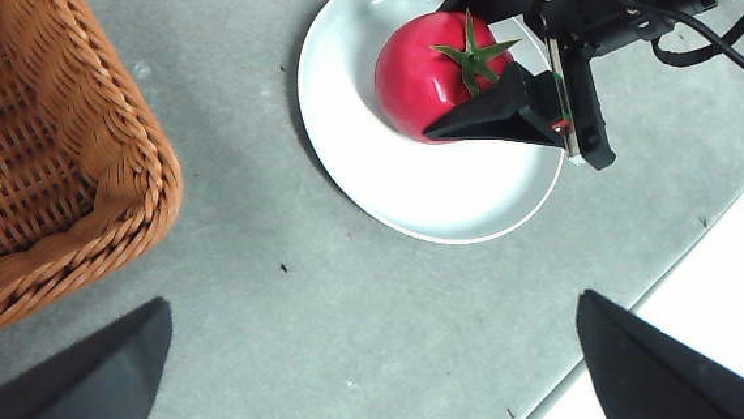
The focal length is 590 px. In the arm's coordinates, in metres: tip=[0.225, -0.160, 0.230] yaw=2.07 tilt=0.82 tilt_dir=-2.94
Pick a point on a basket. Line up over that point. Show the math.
Basket: at (67, 174)
Going straight down, the gripper lands at: (258, 382)
Error right in the image: about -0.104 m
Error up in the image: about 0.095 m
Image right, in the arm's axes = (cos(yaw), sin(yaw)) = (cos(2.07), sin(2.07)) = (-0.479, 0.878)
Image up, in the arm's axes = (-sin(yaw), cos(yaw)) = (-0.878, -0.479)
Move = error right * image right + error up * image up = -0.104 * (-0.479, 0.878) + 0.095 * (-0.878, -0.479) = (-0.034, -0.137) m
Goal = tip + move = (0.225, -0.160) + (-0.034, -0.137) = (0.191, -0.297) m
Length of the move = sqrt((-0.034)^2 + (-0.137)^2) = 0.141 m
Lined up before moving (within 0.02 m)? 0.141 >= 0.02, so no
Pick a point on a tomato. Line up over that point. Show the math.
Tomato: at (440, 59)
Going straight down, the gripper lands at: (258, 382)
Error right in the image: about 0.078 m
Error up in the image: about 0.164 m
Image right, in the arm's axes = (cos(yaw), sin(yaw)) = (cos(2.07), sin(2.07)) = (-0.479, 0.878)
Image up, in the arm's axes = (-sin(yaw), cos(yaw)) = (-0.878, -0.479)
Move = error right * image right + error up * image up = 0.078 * (-0.479, 0.878) + 0.164 * (-0.878, -0.479) = (-0.181, -0.010) m
Goal = tip + move = (0.225, -0.160) + (-0.181, -0.010) = (0.044, -0.170) m
Length of the move = sqrt((-0.181)^2 + (-0.010)^2) = 0.181 m
Lined up before moving (within 0.02 m)? 0.181 >= 0.02, so no
